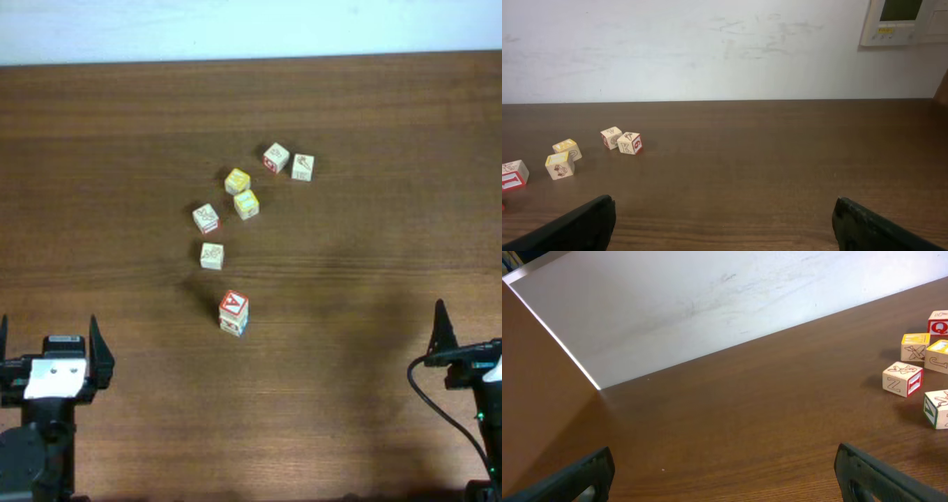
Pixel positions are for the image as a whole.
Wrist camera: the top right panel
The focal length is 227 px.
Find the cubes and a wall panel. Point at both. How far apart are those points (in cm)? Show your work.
Cubes: pixel (630, 144), depth ≈ 40.7 cm
Wall panel: pixel (902, 20), depth ≈ 49.2 cm
Offset in the image plane ≈ 62.0 cm
Depth offset = 49.2 - 40.7 = 8.5 cm
Total distance = √(offset in the image plane² + depth offset²) = √(62.0² + 8.5²) = 62.6 cm
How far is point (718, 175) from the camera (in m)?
0.364
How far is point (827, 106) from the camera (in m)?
0.579
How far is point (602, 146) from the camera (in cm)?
44.4
